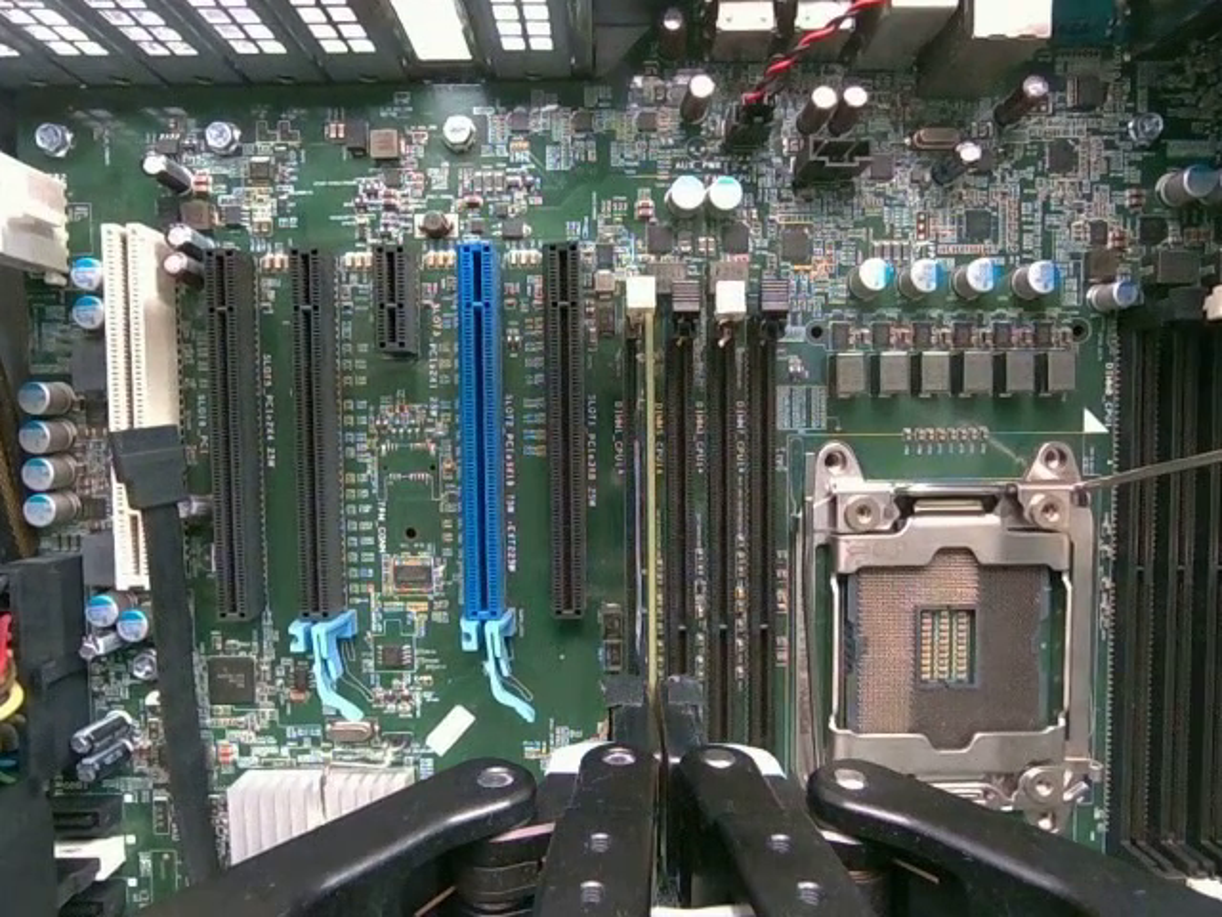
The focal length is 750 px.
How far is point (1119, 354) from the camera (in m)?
0.189
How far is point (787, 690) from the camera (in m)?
0.192
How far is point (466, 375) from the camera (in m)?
0.182
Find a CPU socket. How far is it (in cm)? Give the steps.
Position in the image: (951, 587)
Edge pixels: (830, 638), (1092, 633)
Size in the image = √((1092 − 830)² + (638 − 633)²) = 262 px
True size ≈ 6.8 cm
Depth = focal length × true size / size in the image = 750 × 6.8 / 262 = 19.5 cm
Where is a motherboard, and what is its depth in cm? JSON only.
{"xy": [562, 386], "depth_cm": 18.6}
